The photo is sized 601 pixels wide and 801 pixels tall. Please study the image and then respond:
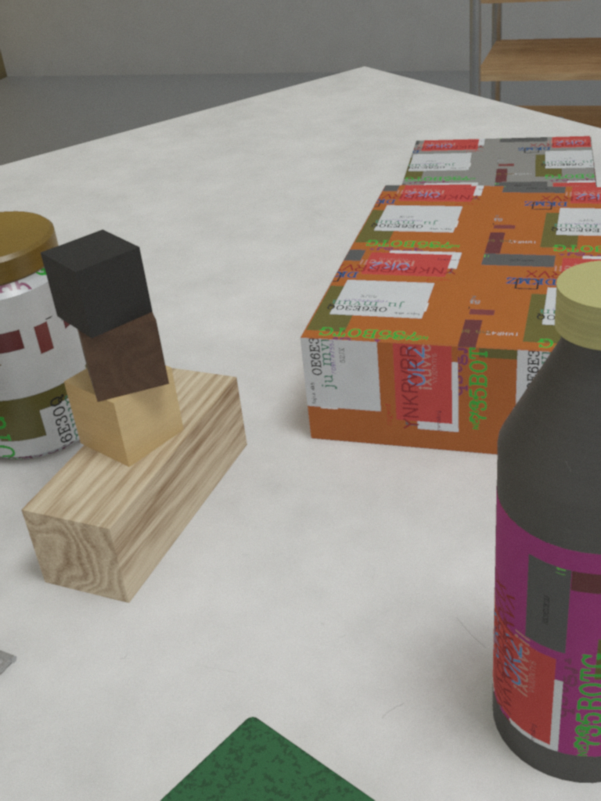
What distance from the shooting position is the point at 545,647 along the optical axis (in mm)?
311

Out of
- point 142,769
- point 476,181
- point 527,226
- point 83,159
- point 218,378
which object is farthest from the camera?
point 83,159

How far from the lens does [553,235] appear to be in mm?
572

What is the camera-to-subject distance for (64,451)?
1.793 feet

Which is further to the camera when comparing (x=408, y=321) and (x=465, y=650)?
(x=408, y=321)

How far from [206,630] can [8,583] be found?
10.7cm

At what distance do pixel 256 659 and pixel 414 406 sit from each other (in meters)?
0.17

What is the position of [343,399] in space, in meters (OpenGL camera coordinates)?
(0.023, 0.001, -0.512)

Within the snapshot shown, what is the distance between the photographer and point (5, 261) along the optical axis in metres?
0.48

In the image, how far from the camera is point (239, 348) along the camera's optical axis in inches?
24.71

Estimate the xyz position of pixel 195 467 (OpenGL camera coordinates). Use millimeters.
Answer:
(-53, -34, -481)

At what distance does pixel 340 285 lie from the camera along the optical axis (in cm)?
54.3

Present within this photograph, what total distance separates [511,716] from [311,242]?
1.587ft

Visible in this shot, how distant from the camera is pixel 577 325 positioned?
0.863ft

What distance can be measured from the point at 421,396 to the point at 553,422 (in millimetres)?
221

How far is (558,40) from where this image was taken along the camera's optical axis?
1.94 m

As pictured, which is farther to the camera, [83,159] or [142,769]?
[83,159]

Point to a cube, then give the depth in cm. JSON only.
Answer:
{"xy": [125, 359], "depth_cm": 42.7}
